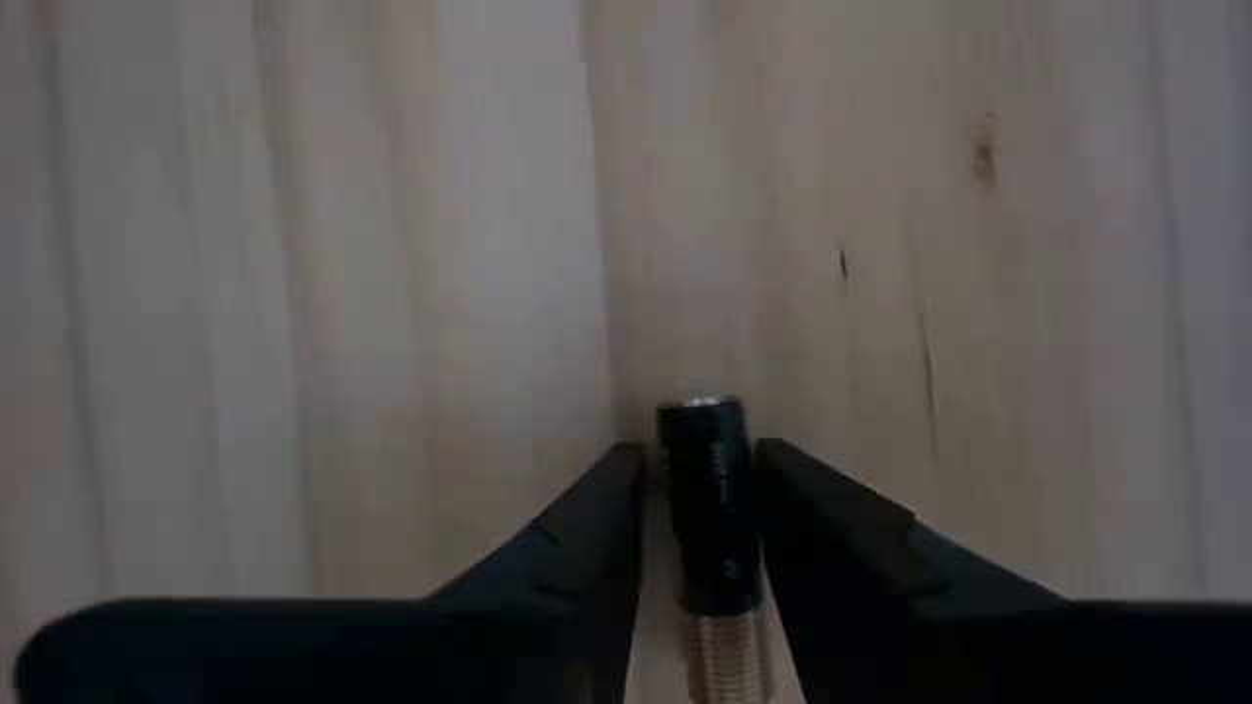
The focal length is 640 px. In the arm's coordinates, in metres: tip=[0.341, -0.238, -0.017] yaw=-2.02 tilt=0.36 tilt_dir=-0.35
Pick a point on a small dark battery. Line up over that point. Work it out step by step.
Small dark battery: at (707, 487)
Going straight down, the gripper lands at: (692, 463)
Gap right in the image ≈ 0.000 m
Gap up in the image ≈ -0.001 m
Image right, in the arm's axes = (cos(yaw), sin(yaw)) = (cos(-2.02), sin(-2.02)) = (-0.434, -0.901)
Image up, in the arm's axes = (-sin(yaw), cos(yaw)) = (0.901, -0.434)
Move = gap right × image right + gap up × image up = 0.000 × (-0.434, -0.901) + (-0.001) × (0.901, -0.434) = (-0.001, 0.000) m
Target = tip + move = (0.341, -0.238) + (-0.001, 0.000) = (0.340, -0.238) m
Length of the move = √((-0.001)² + 0.000²) = 0.001 m
Already lined up (within 0.02 m)? 0.001 < 0.02, so yes
